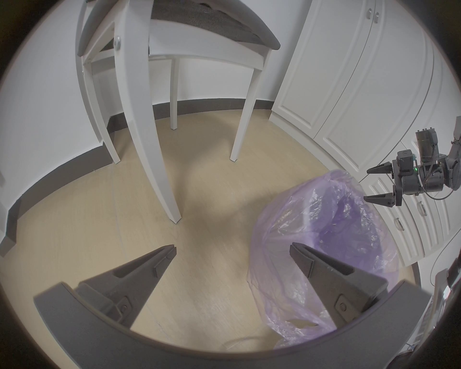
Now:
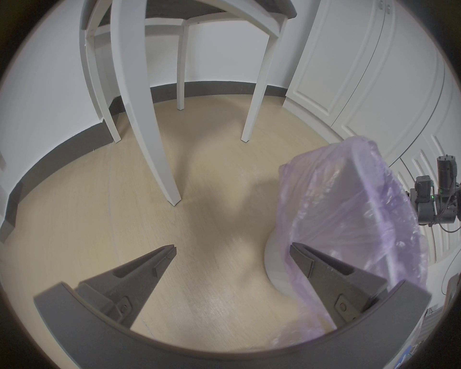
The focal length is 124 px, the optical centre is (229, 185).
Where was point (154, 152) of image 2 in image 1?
[163, 189]
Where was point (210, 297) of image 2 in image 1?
[211, 296]
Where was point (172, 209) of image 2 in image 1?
[175, 226]
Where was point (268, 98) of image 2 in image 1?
[255, 112]
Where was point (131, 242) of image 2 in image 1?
[141, 255]
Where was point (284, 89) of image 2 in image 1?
[271, 102]
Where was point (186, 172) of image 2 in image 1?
[184, 193]
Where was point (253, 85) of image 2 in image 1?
[241, 100]
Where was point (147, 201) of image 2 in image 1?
[152, 220]
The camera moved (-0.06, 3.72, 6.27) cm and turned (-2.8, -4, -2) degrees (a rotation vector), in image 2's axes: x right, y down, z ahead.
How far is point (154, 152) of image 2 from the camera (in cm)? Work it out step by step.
In image 1: (163, 189)
Lens distortion: too large to triangulate
Depth: about 14.5 cm
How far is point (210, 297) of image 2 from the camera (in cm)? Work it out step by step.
In image 1: (211, 296)
Lens distortion: too large to triangulate
Depth: about 18.5 cm
